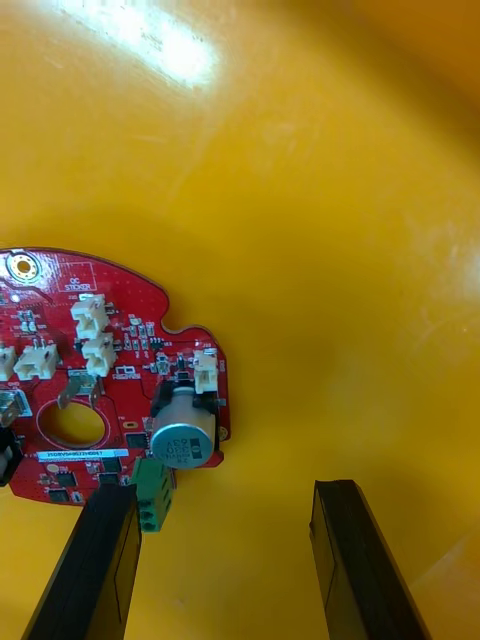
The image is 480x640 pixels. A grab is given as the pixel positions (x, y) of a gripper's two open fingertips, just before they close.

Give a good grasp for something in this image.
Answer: [[137, 357], [245, 438]]

